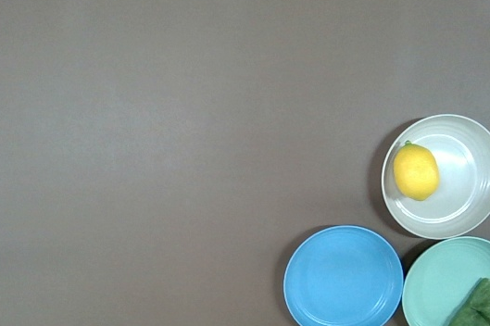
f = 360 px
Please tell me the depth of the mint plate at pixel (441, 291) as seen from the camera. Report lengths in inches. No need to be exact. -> 24 in.
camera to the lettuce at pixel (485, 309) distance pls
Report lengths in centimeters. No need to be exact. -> 60 cm.
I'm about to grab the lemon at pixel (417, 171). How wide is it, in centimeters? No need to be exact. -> 7 cm.
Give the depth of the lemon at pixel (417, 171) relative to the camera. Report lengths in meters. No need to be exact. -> 0.53 m.
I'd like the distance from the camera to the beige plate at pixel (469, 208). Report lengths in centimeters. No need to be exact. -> 58 cm.
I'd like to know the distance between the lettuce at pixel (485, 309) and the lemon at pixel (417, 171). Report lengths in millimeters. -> 281 mm.
